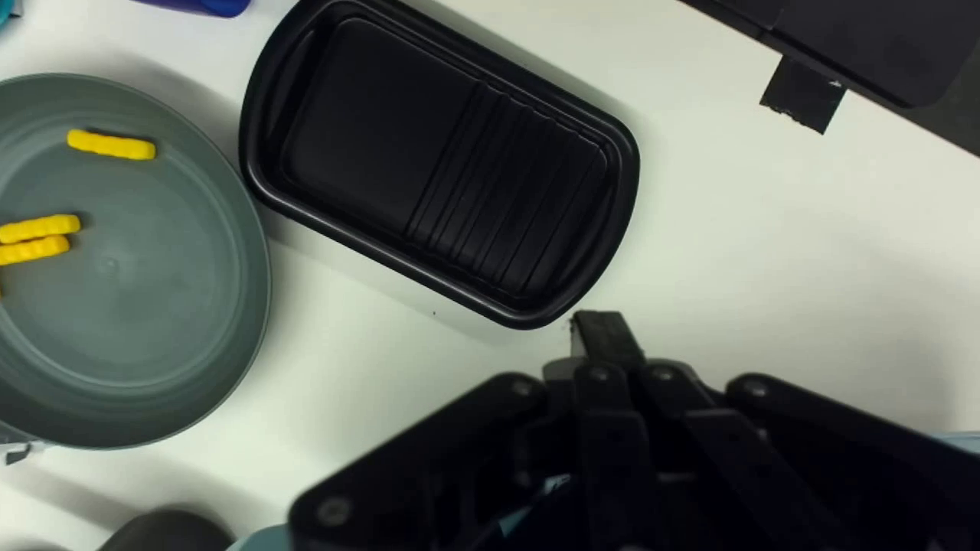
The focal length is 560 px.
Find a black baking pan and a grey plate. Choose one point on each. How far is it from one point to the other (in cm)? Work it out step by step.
Black baking pan: pixel (419, 150), depth ≈ 37.9 cm
Grey plate: pixel (134, 314), depth ≈ 40.2 cm
Offset in the image plane ≈ 23.6 cm
Depth offset = 40.2 - 37.9 = 2.3 cm
Total distance = √(offset in the image plane² + depth offset²) = √(23.6² + 2.3²) = 23.7 cm
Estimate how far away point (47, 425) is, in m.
0.394
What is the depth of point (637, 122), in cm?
37.6
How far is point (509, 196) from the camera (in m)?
0.383
